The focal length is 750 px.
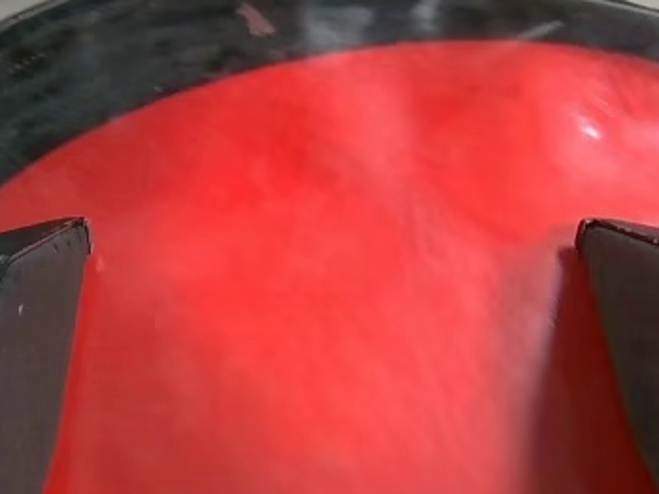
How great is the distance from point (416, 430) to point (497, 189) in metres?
0.039

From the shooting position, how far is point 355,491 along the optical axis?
9.6 centimetres

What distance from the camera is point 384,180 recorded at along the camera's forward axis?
11.7cm

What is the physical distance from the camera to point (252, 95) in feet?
0.413

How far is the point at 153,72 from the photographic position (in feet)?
0.419

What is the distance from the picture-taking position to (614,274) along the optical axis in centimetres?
9.9

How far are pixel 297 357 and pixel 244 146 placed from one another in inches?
1.46

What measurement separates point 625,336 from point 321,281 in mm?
40

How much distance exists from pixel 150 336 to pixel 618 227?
64 millimetres

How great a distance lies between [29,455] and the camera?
3.08 inches

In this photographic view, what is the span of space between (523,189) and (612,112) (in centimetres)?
2.2

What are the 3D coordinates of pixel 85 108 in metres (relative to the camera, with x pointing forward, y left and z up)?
(0.124, 0.041, 0.024)

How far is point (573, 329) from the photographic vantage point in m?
0.105

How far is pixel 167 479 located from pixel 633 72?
96 millimetres

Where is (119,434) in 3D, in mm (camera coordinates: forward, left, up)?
(97, 27, -24)

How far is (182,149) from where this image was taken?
0.397ft

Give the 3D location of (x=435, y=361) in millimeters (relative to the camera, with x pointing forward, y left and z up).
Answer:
(103, -14, -15)

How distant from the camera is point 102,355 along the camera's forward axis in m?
0.103
